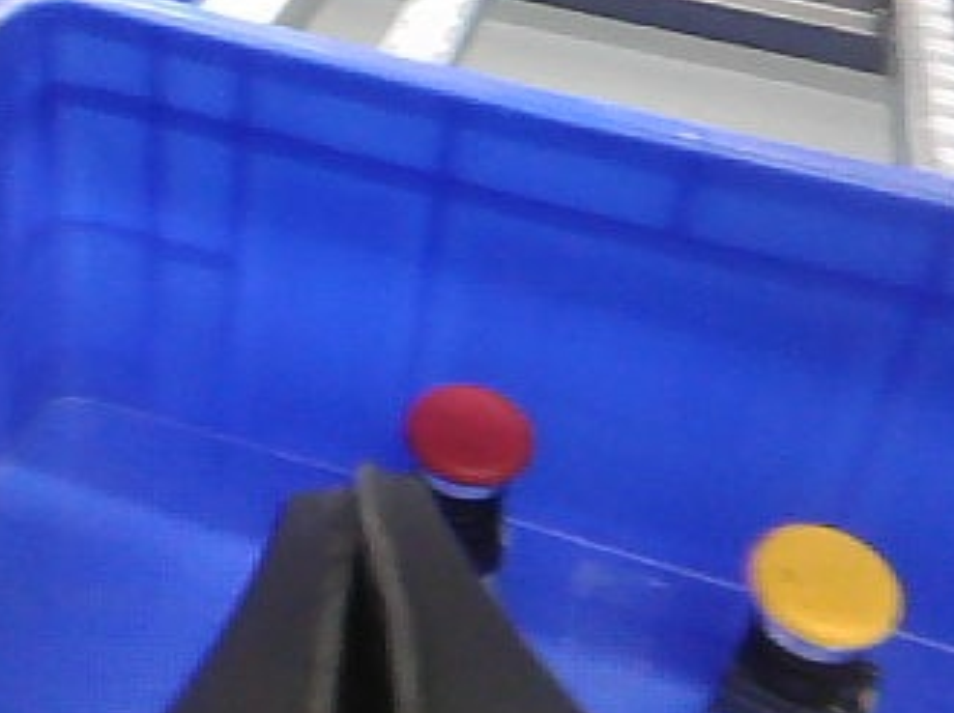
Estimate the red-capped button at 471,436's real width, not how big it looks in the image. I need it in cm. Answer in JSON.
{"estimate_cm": 4}
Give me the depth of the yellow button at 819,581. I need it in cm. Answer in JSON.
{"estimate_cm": 38}
